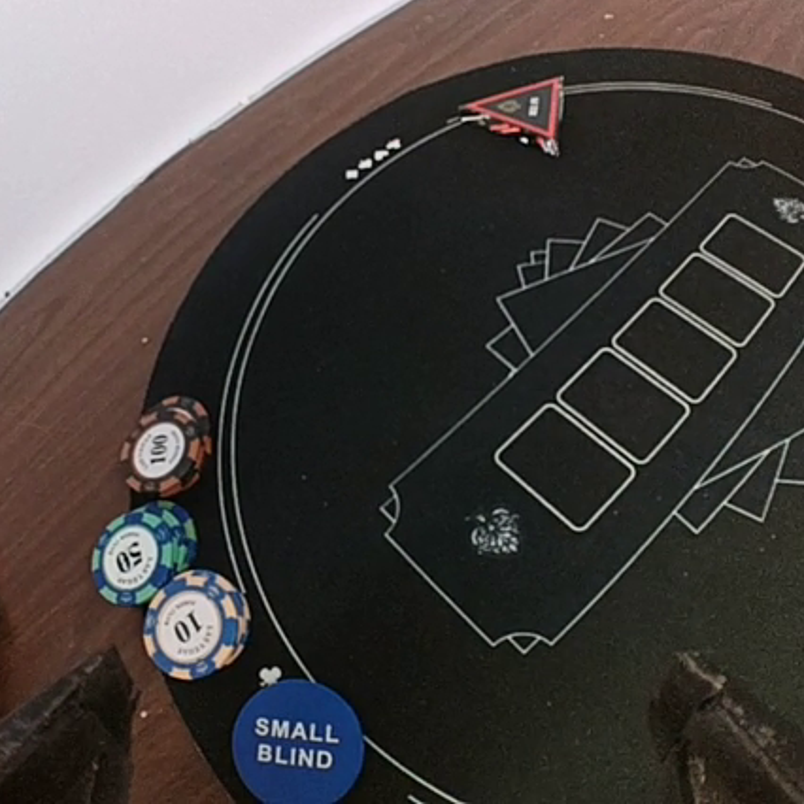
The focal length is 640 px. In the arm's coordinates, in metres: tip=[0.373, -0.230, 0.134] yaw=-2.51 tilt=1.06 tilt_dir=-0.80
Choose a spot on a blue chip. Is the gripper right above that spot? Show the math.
Blue chip: pixel (297, 737)
Going straight down, the gripper lands at: (475, 733)
Gap right in the picture ≈ -0.061 m
Gap up in the picture ≈ -0.001 m
Picture right, in the arm's axes = (cos(yaw), sin(yaw)) = (cos(-2.51), sin(-2.51)) = (-0.807, -0.590)
Picture up, in the arm's axes = (-sin(yaw), cos(yaw)) = (0.590, -0.807)
Move = gap right · picture right + gap up · picture up = -0.061 · (-0.807, -0.590) + (-0.001) · (0.590, -0.807) = (0.049, 0.037) m
Target = tip + move = (0.373, -0.230) + (0.049, 0.037) = (0.422, -0.193) m
Distance to move = √(0.049² + 0.037²) = 0.061 m
Lined up (within 0.02 m)? 0.061 ≥ 0.02, so no
